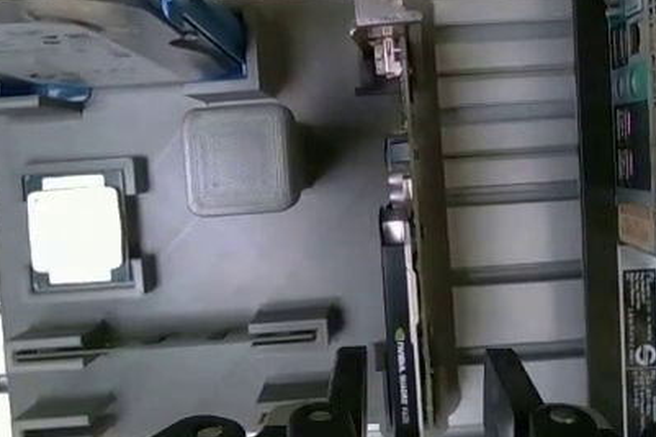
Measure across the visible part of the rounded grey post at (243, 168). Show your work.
Actual size ≈ 2.9 cm
Edge pixels: (239, 102), (247, 213)
Apparent size = sqrt((247 - 239)^2 + (213 - 102)^2) = 111 px
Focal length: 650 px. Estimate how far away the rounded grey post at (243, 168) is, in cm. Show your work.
Depth = focal length * actual size / apparent size = 650 * 2.9 / 111 = 17.0 cm
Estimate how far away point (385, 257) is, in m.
0.237
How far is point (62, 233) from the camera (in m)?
0.292
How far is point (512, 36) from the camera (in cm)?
31.3
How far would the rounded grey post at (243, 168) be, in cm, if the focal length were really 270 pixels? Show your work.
Depth = focal length * actual size / apparent size = 270 * 2.9 / 111 = 7.1 cm
